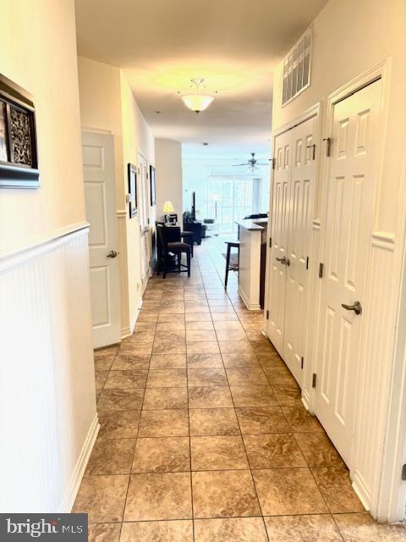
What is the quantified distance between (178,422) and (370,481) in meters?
1.21

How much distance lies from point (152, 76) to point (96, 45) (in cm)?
87

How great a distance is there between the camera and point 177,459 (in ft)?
7.07

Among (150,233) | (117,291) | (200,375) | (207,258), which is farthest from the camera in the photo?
(207,258)

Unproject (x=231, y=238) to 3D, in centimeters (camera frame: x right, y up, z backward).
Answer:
(99, 114, -1333)

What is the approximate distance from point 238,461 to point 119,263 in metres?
2.36

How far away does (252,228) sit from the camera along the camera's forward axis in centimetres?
485

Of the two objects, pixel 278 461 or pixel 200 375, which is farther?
pixel 200 375

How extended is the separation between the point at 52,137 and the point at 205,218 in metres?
12.6

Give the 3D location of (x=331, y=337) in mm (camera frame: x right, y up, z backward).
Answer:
(767, -398, -2285)

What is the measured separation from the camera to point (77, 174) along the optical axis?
2059mm

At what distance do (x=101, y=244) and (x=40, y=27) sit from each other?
2226mm

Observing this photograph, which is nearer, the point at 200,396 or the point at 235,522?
the point at 235,522

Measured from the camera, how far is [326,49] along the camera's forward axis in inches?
92.2

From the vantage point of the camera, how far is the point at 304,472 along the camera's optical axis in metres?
2.05

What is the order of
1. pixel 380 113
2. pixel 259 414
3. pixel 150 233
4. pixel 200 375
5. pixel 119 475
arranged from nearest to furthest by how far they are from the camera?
pixel 380 113 → pixel 119 475 → pixel 259 414 → pixel 200 375 → pixel 150 233

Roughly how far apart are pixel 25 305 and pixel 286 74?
2.89 m

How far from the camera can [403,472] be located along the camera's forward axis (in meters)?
1.69

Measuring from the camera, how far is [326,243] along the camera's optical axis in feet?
7.63

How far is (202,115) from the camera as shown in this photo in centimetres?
579

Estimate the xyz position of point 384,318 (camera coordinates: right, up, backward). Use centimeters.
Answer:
(79, -21, -165)

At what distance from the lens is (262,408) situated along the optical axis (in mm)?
2680

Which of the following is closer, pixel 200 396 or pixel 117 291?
pixel 200 396
